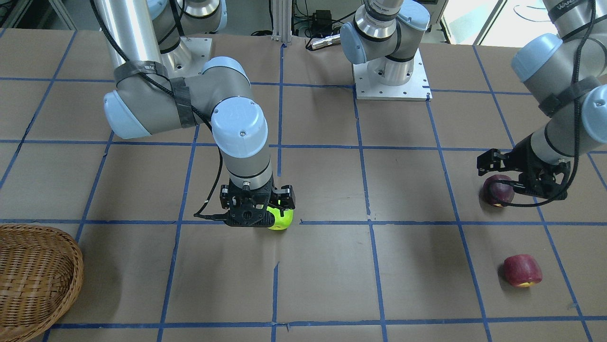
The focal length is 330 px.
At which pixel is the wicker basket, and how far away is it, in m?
(42, 269), 0.749 m
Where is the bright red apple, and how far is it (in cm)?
(523, 270), 75.3 cm
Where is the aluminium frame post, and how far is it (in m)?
(282, 10), 1.090 m
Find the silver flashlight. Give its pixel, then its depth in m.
(333, 39), 1.153 m
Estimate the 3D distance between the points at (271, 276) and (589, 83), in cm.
69.1
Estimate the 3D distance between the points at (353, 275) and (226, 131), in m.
0.512
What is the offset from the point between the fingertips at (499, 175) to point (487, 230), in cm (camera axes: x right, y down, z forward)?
3.4, 14.4, 11.0
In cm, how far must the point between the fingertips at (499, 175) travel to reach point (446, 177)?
19.2
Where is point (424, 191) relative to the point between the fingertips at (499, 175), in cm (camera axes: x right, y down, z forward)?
-11.6, 4.4, 15.9
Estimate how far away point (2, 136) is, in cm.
94.2
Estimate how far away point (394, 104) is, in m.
1.074
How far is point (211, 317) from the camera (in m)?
0.734
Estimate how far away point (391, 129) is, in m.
1.029
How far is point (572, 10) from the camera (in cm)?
55.9
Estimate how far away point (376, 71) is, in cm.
109.4
